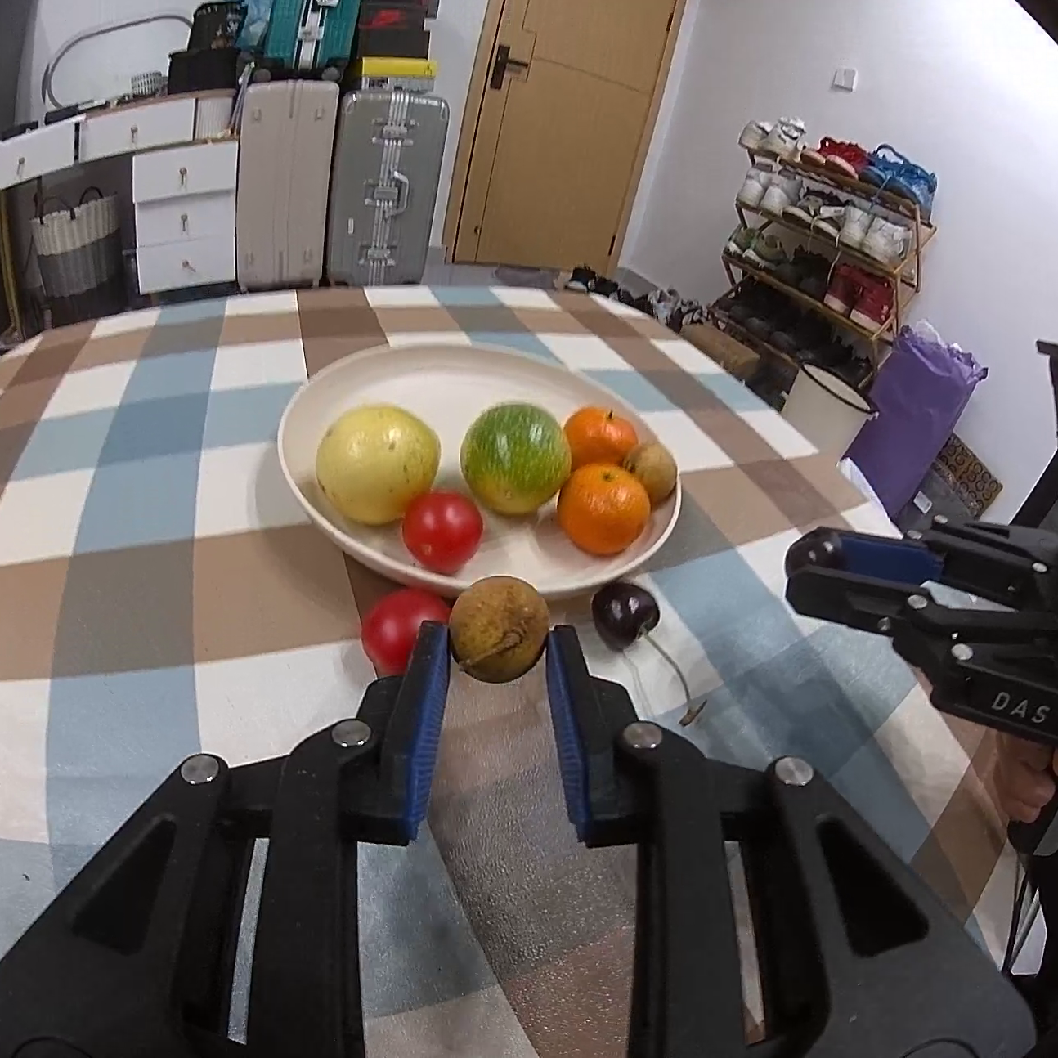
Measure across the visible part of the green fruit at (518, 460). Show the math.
Actual span: about 5.4 cm
Edge pixels: (477, 419), (553, 496)
Span in the image = sqrt((553 - 477)^2 + (496 - 419)^2) = 108 px
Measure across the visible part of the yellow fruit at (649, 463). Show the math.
Actual span: about 3.2 cm
Edge pixels: (637, 447), (672, 493)
Span in the image = sqrt((672 - 637)^2 + (493 - 447)^2) = 58 px
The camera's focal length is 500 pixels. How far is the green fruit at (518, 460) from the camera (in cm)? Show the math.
Distance from the camera = focal length * actual span / span in the image = 500 * 5.4 / 108 = 25.0 cm
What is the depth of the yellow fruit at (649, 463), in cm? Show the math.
Distance from the camera = focal length * actual span / span in the image = 500 * 3.2 / 58 = 27.6 cm
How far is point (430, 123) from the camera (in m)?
1.330
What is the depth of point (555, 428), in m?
0.251
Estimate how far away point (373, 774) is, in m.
0.071
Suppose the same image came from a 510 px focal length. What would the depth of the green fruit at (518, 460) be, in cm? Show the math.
Distance from the camera = focal length * actual span / span in the image = 510 * 5.4 / 108 = 25.5 cm
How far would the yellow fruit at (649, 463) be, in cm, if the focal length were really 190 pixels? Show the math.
Distance from the camera = focal length * actual span / span in the image = 190 * 3.2 / 58 = 10.5 cm
